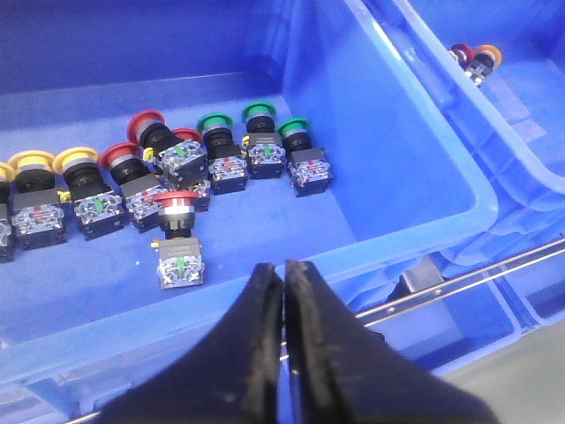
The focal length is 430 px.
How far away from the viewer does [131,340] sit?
0.19 m

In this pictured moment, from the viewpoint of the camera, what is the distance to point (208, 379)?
65mm

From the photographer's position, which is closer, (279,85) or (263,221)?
(263,221)

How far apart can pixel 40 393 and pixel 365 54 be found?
320 mm

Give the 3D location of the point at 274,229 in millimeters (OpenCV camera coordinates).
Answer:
(-8, 36, 419)

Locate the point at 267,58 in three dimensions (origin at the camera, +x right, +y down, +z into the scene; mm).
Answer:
(-18, -159, 515)

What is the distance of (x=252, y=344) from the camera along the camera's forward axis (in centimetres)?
7.8

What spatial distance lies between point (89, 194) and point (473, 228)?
0.30 m

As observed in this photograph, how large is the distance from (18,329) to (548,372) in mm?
1416

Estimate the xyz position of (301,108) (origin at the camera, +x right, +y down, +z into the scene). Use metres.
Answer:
(0.020, -0.093, 0.480)

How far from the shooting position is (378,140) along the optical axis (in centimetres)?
36.6

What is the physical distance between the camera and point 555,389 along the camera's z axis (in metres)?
1.24

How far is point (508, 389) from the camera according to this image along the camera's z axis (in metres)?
1.22

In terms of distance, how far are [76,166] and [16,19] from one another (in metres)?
0.13

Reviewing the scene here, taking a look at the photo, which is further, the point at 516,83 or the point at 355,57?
the point at 516,83

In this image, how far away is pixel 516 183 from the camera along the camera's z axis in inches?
12.67

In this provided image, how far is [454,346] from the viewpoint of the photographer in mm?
1002

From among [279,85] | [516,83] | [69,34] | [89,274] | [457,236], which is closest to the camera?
[457,236]

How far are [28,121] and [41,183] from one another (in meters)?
0.10

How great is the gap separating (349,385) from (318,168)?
0.38 m

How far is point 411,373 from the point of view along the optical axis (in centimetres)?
6.7

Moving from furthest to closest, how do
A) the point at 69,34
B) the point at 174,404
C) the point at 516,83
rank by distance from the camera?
1. the point at 516,83
2. the point at 69,34
3. the point at 174,404

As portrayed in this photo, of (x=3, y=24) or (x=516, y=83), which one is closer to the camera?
(x=3, y=24)
